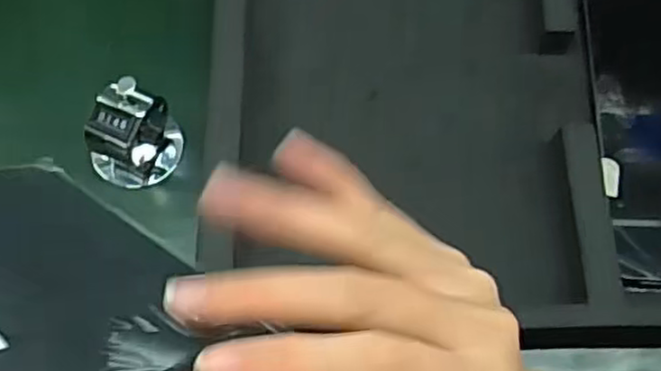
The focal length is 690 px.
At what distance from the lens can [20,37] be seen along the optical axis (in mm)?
455

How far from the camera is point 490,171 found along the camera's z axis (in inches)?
15.67

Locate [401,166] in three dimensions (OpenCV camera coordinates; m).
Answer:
(0.043, -0.012, 0.409)

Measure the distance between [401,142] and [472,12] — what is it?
110mm

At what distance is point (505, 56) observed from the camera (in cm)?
43.4

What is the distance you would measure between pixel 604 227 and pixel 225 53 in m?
0.238

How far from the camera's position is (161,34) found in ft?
1.485

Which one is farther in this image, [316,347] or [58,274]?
[58,274]

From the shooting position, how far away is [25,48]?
0.452 meters

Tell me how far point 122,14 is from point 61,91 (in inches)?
2.61

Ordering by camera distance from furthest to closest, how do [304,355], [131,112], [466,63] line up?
[466,63]
[131,112]
[304,355]

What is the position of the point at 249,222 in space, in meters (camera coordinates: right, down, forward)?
(-0.024, 0.011, 0.206)

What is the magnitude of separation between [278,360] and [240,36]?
284 millimetres

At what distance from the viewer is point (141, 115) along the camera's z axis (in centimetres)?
38.6

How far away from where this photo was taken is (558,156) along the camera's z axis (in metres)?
0.395

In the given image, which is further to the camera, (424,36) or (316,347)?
(424,36)

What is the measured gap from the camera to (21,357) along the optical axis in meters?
0.185

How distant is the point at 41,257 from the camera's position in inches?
9.60

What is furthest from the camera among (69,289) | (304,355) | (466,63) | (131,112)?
(466,63)

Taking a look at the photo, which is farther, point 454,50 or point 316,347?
point 454,50

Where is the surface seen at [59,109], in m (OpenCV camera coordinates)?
(-0.166, -0.047, 0.431)

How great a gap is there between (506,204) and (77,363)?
263mm

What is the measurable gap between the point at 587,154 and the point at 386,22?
0.494 ft
